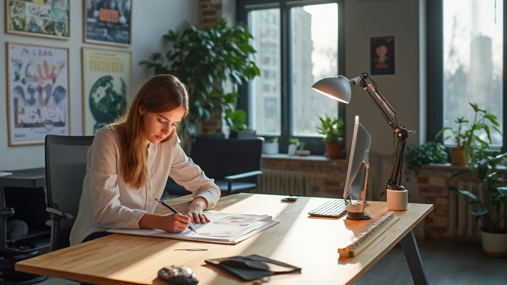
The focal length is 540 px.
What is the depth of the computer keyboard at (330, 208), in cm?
215.8
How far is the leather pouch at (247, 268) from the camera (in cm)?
136.1
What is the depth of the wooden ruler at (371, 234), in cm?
166.1
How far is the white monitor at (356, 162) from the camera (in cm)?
209.8
